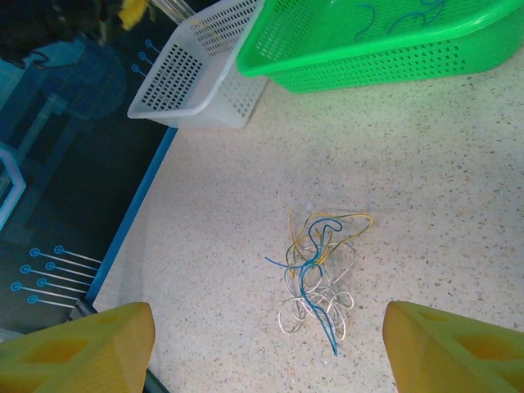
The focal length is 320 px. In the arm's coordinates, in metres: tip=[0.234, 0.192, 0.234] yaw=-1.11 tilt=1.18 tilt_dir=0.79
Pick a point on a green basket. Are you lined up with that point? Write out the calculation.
Green basket: pixel (403, 44)
Going straight down, the gripper lands at: (456, 380)
Offset right in the image ~ 0.059 m (measured in the arm's xy plane; from this camera angle, the point appears left of the landing spot)
Offset up in the image ~ 0.252 m
Image right, in the arm's axes = (cos(yaw), sin(yaw)) = (cos(-1.11), sin(-1.11)) = (0.445, -0.896)
Image up, in the arm's axes = (-sin(yaw), cos(yaw)) = (0.896, 0.445)
Move = offset right * image right + offset up * image up = 0.059 * (0.445, -0.896) + 0.252 * (0.896, 0.445) = (0.252, 0.059) m
New position = tip + move = (0.234, 0.192) + (0.252, 0.059) = (0.486, 0.251) m
Distance to move = sqrt(0.252**2 + 0.059**2) = 0.259 m
Lined up (within 0.02 m)? 0.259 >= 0.02, so no
